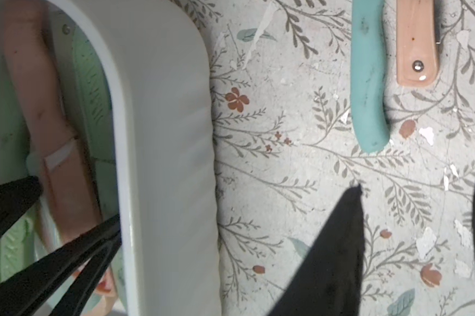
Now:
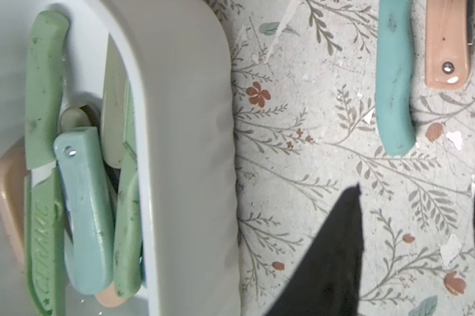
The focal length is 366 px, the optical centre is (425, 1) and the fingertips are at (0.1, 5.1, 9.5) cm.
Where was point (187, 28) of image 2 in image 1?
[166, 36]
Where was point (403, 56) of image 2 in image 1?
[375, 57]
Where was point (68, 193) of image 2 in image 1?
[43, 204]
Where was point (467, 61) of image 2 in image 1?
[435, 59]
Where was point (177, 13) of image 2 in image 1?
[156, 21]
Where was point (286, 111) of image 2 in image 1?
[265, 115]
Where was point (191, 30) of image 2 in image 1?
[170, 38]
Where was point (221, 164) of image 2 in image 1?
[201, 169]
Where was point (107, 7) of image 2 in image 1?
[87, 17]
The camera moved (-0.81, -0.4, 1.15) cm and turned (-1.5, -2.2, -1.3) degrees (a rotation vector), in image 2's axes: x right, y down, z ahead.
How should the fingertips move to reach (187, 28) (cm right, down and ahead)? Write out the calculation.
Same point in image 1: (166, 36)
Lens distortion: small
Corrected for the turn = (166, 36) rotated by (1.5, 2.2, 1.3) degrees = (186, 20)
Parallax in y = 20 - 28 = -8 px, too small to triangulate
Depth ~ 17.5 cm
Right of the camera = (x - centre x) * depth / focal length = (187 - 425) * 17.5 / 366 = -11.4 cm
Down from the camera = (y - centre y) * depth / focal length = (28 - 1) * 17.5 / 366 = 1.3 cm
From the fingertips = (right, down, depth) - fingertips = (-11.4, 1.3, 17.5) - (0.1, 5.1, 9.5) = (-11.5, -3.8, 8.0) cm
If I closed now, would that point be between the fingertips? no
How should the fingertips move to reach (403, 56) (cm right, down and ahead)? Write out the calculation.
Same point in image 1: (375, 57)
Lens distortion: small
Corrected for the turn = (375, 57) rotated by (1.5, 2.2, 1.3) degrees = (388, 46)
Parallax in x = 388 - 403 = -15 px
Pixels from centre = 388 - 425 = -37 px
Depth = (focal length * move right - pixels from centre * move ahead) / parallax = (366 * (-0.81) - (-37) * 1.15) / (-15) = (-296.46 - (-42.55)) / (-15) = -253.91 / (-15) = 16.9 cm
Right of the camera = (x - centre x) * depth / focal length = (403 - 425) * 16.9 / 366 = -1.0 cm
Down from the camera = (y - centre y) * depth / focal length = (56 - 1) * 16.9 / 366 = 2.5 cm
From the fingertips = (right, down, depth) - fingertips = (-1.0, 2.5, 16.9) - (0.1, 5.1, 9.5) = (-1.1, -2.6, 7.4) cm
If I closed now, would that point be between the fingertips? no
